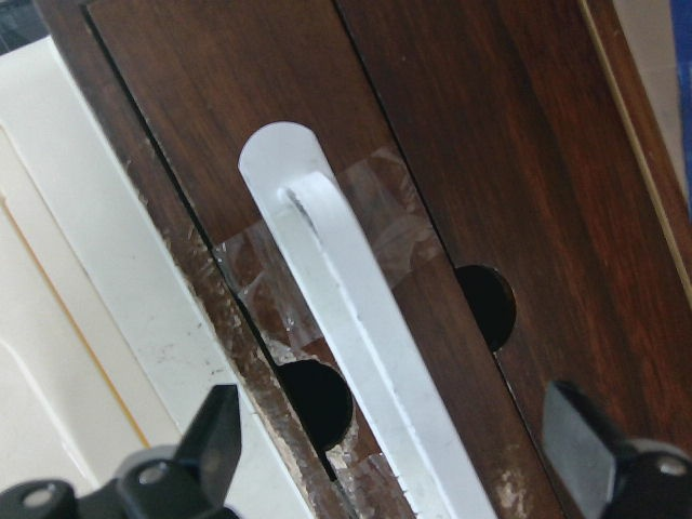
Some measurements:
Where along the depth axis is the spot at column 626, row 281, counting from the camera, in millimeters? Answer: 224 mm
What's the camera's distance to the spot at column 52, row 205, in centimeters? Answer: 17.3 cm
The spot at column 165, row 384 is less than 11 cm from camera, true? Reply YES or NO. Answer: NO
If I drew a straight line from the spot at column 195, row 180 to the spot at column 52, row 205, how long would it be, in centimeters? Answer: 4.8 cm
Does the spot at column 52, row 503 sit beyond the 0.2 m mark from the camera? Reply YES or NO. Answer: NO
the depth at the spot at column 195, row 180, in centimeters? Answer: 18.0 cm
